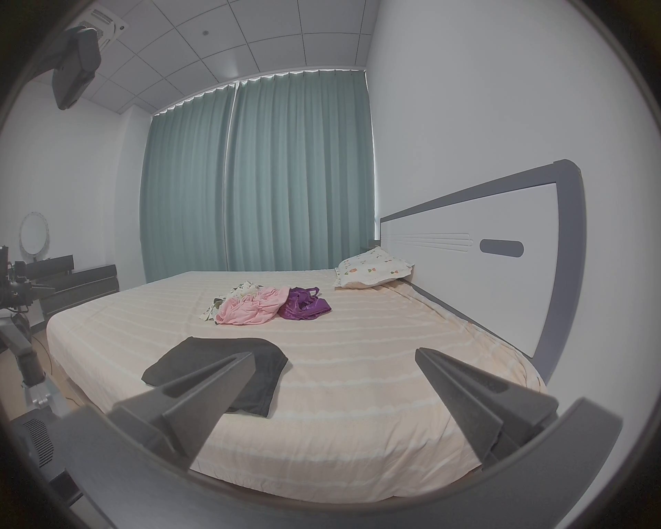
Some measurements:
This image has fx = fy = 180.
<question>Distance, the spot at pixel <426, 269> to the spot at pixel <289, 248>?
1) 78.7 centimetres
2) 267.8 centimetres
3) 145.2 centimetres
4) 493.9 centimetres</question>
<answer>3</answer>
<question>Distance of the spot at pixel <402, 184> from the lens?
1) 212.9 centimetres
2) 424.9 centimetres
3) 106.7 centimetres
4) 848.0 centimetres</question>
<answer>3</answer>
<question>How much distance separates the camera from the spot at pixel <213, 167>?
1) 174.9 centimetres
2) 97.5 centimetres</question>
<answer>1</answer>
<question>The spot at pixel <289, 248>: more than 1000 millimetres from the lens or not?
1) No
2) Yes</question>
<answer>2</answer>
